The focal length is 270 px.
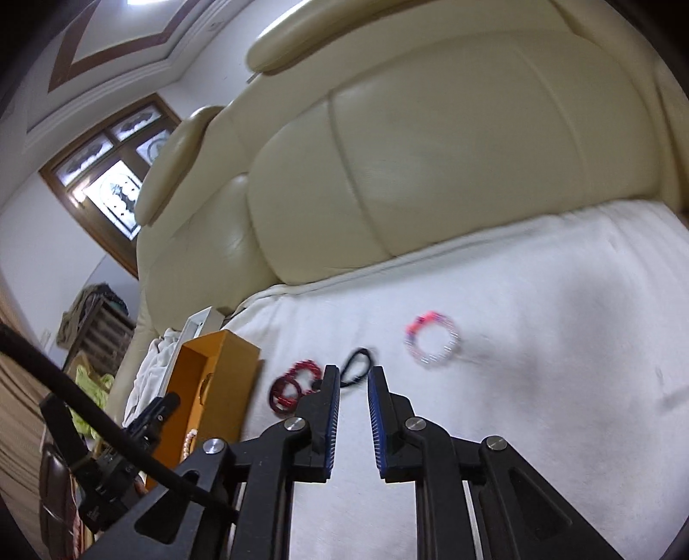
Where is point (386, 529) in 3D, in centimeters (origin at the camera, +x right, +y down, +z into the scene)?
(2.8, 16.9, 14.4)

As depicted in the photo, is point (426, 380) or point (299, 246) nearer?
point (426, 380)

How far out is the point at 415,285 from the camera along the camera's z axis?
0.940 ft

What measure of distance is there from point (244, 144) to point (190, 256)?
0.982 ft

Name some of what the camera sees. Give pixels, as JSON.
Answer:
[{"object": "pink-and-clear bead bracelet", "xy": [432, 342]}]

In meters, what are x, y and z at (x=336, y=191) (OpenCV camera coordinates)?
(-0.016, -0.143, 0.317)

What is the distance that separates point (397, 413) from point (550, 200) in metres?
0.289

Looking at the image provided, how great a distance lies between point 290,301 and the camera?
1.394 ft

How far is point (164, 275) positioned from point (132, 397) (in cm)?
44.3

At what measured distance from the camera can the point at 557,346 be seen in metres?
0.158

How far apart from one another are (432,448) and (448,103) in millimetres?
319

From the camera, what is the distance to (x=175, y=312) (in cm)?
66.5

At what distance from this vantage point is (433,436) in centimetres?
7.1

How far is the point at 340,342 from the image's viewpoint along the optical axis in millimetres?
296

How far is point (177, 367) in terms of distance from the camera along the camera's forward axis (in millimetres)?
408

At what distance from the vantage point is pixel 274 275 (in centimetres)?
49.9

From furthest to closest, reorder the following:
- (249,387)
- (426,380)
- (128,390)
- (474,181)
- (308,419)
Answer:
(128,390)
(249,387)
(474,181)
(426,380)
(308,419)

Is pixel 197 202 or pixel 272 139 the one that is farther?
pixel 197 202
